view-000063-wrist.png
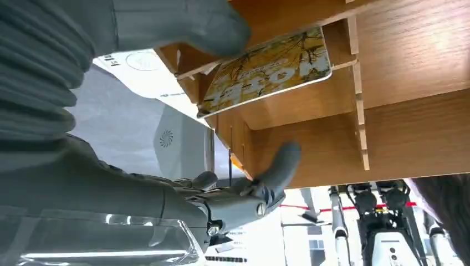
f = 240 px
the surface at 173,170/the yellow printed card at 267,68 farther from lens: The surface at 173,170
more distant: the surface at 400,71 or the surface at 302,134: The surface at 302,134
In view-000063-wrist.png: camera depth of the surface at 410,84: 181 millimetres
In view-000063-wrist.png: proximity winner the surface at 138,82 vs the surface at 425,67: The surface at 425,67
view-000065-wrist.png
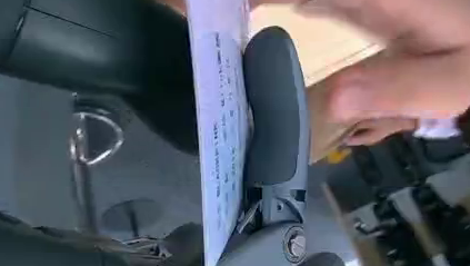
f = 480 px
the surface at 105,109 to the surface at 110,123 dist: 58 millimetres
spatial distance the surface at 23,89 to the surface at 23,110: 64 millimetres
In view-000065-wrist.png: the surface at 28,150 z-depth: 1154 millimetres
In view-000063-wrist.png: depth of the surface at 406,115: 190 millimetres
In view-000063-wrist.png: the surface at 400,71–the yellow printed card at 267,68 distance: 132 millimetres
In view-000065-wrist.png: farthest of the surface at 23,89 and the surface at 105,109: The surface at 105,109
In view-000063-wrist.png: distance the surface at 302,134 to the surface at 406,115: 82 millimetres
